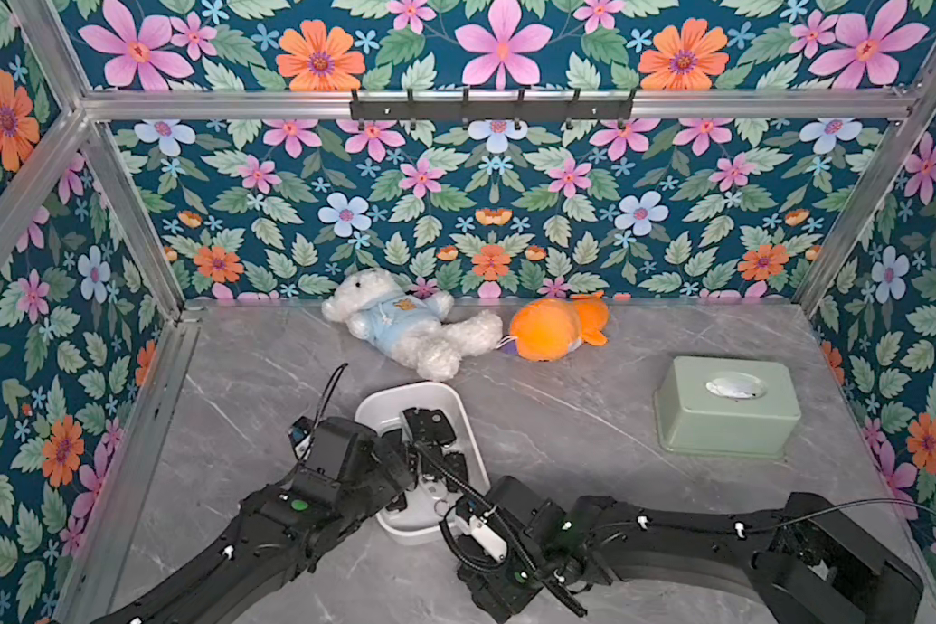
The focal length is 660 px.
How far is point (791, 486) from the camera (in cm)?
100.1
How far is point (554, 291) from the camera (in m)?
1.25
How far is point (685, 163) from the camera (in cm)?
104.9
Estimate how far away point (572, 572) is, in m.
0.65
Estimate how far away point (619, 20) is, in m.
0.87
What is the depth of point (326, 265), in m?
1.20
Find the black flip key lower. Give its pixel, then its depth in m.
(427, 429), 1.014 m
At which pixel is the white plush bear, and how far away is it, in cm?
(420, 334), 105.3 cm
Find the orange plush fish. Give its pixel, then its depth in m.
(543, 329), 1.091 m
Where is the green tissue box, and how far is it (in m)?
(747, 408), 0.971 m
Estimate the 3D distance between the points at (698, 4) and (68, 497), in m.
1.11
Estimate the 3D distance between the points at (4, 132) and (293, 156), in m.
0.37
